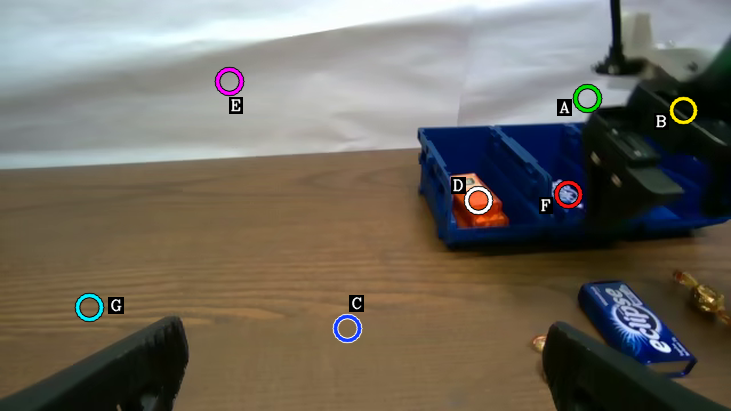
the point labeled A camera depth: 604 mm
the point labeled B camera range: 202 mm
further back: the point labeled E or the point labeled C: the point labeled E
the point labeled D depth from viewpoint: 396 mm
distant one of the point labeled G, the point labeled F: the point labeled F
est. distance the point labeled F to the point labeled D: 126 mm
